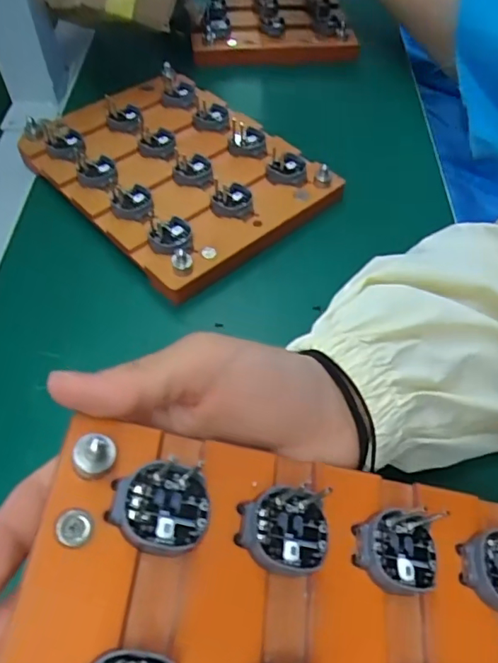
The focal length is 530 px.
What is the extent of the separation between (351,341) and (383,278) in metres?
0.044

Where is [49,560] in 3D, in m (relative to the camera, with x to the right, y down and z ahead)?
(-0.056, 0.064, 0.149)

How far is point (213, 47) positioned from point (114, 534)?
0.438m

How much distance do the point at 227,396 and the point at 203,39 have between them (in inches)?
15.62

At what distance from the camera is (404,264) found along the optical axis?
0.835 ft

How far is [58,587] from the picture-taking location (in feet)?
0.480

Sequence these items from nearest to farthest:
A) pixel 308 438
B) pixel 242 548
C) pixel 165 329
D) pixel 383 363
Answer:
pixel 242 548 < pixel 308 438 < pixel 383 363 < pixel 165 329

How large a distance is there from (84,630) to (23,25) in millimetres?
404

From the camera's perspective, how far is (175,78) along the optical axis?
1.406ft

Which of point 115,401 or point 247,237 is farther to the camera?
point 247,237

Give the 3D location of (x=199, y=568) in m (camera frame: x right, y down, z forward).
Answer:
(-0.015, 0.071, 0.160)

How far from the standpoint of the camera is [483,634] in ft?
0.591

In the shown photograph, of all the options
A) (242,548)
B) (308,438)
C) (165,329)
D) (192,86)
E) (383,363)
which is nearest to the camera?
(242,548)

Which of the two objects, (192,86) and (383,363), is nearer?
(383,363)

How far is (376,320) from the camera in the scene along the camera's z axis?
228mm

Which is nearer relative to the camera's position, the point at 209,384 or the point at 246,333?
the point at 209,384

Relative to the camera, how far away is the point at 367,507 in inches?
7.34

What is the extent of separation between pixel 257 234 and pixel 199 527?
21.3cm

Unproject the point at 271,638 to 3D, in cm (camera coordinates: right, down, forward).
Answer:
(0.7, 9.2, 16.0)

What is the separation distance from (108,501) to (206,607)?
0.042 metres

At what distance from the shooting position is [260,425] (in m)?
0.188

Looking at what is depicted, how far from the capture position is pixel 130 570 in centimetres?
15.4

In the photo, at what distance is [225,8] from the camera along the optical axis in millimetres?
506
